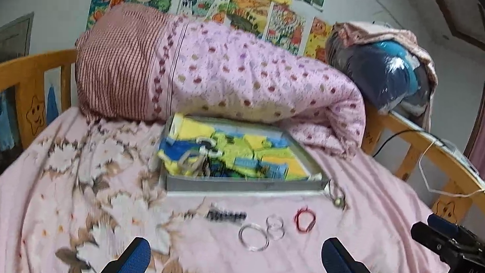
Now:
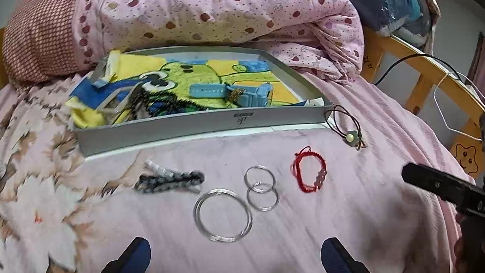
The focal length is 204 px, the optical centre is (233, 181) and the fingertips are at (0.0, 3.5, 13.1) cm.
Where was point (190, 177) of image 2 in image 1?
[239, 215]
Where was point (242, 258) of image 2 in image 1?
[262, 259]
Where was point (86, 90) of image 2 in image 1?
[165, 145]
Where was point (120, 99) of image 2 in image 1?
[192, 159]
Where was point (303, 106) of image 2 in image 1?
[306, 181]
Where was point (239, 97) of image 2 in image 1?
[266, 172]
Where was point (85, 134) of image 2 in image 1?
[173, 180]
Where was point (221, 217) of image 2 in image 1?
[253, 238]
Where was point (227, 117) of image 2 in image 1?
[258, 184]
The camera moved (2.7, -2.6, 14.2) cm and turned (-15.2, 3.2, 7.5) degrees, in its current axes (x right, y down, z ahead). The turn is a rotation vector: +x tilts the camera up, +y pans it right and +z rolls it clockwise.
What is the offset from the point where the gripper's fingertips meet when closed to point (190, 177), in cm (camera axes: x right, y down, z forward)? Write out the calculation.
In image 1: (239, 215)
Lens distortion: small
Without the rotation = (239, 215) rotated by (15.2, -3.2, -7.5) degrees = (228, 160)
Disparity in x = 228 - 190 = 38 px
Pixels from centre = 228 - 233 = -5 px
Depth = (focal length * move right - pixels from centre * move ahead) / disparity = (204 * 2.7 - (-5) * 14.2) / 38 = (550.8 - (-71)) / 38 = 621.8 / 38 = 16.4 cm
Right of the camera = (x - centre x) * depth / focal length = (190 - 233) * 16.4 / 204 = -3.5 cm
Down from the camera = (y - centre y) * depth / focal length = (177 - 181) * 16.4 / 204 = -0.3 cm
From the fingertips = (right, down, depth) - fingertips = (-3.5, -0.3, 16.4) - (0.0, 3.5, 13.1) = (-3.5, -3.8, 3.3) cm
Between the fingers? no
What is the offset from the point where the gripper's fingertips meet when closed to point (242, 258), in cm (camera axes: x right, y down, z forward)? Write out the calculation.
In image 1: (262, 259)
Lens distortion: small
Without the rotation = (262, 259) rotated by (15.2, -3.2, -7.5) degrees = (255, 198)
Disparity in y = 198 - 258 = -60 px
Pixels from centre = 198 - 181 = 17 px
Depth = (focal length * move down - pixels from centre * move ahead) / disparity = (204 * (-2.6) - 17 * 14.2) / (-60) = (-530.4 - 241.4) / (-60) = -771.8 / (-60) = 12.9 cm
Right of the camera ≈ 0.5 cm
Down from the camera ≈ 5.1 cm
From the fingertips = (right, down, depth) - fingertips = (0.5, 5.1, 12.9) - (0.0, 3.5, 13.1) = (0.5, 1.6, -0.2) cm
Between the fingers? maybe
